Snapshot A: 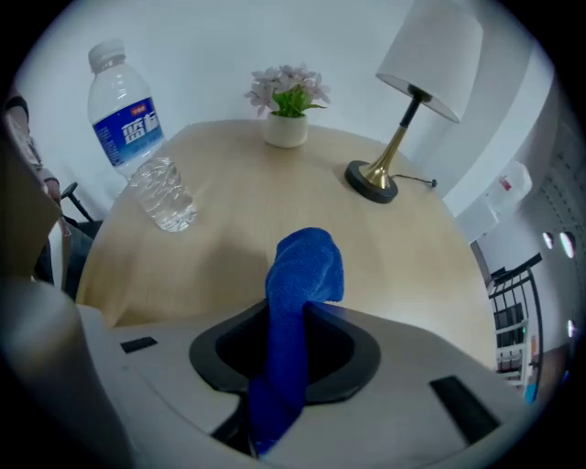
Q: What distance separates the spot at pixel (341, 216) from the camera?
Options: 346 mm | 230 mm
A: 230 mm
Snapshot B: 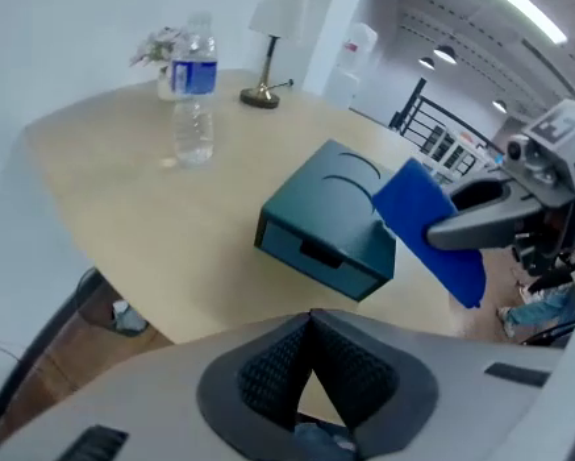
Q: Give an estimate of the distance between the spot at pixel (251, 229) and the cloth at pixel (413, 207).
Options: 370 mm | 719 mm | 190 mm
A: 190 mm
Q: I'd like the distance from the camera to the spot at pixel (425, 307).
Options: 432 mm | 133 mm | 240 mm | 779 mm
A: 240 mm
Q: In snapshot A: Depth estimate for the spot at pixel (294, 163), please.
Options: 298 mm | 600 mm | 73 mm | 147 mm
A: 298 mm
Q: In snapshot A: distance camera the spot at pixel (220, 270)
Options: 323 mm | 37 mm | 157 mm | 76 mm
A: 157 mm
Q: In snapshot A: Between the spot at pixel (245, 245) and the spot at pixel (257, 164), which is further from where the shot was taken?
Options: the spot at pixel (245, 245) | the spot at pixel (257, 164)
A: the spot at pixel (257, 164)
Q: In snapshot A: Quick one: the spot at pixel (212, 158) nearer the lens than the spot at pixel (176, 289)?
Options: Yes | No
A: No
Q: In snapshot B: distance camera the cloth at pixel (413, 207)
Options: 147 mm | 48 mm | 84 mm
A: 147 mm
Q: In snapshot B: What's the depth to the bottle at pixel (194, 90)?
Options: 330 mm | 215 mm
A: 215 mm
